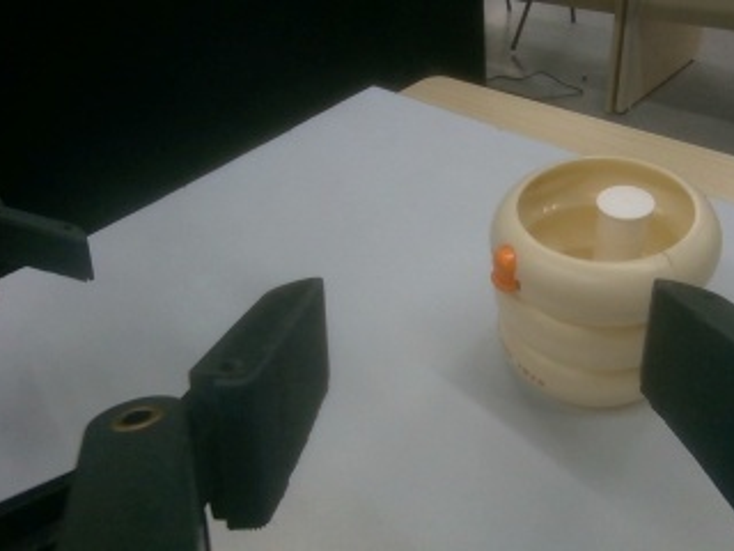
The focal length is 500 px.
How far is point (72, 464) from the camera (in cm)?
28.4
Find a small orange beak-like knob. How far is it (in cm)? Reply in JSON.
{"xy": [503, 258], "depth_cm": 22.4}
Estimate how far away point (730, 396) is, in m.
0.076
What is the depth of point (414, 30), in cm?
117.1
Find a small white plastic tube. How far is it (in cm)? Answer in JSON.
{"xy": [625, 200], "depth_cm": 24.3}
